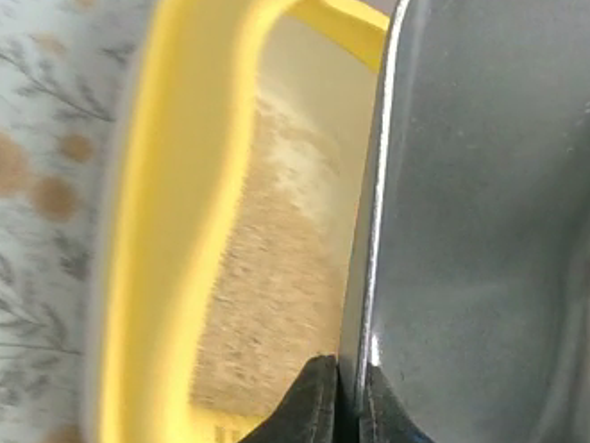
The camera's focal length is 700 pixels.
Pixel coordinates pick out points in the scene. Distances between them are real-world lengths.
[request] How far do you reckon the spot at pixel column 515, row 45 is from the spot at pixel column 2, row 325? Answer in a sentence.
[reply] It's about 14.5 in.
[request] please estimate depth for the spot at pixel column 2, row 325
Tell me briefly.
[reply] Close to 16.5 in.
[request] Does the spot at pixel column 515, row 45 lie beyond 3.3 in of the camera? True or false?
[reply] true
[request] The spot at pixel column 573, row 442 is it farther from camera than the spot at pixel column 231, row 102? True or false?
[reply] false
[request] What's the range from the camera to the spot at pixel column 272, row 152? Answer in a sentence.
[reply] I'd say 23.1 in.
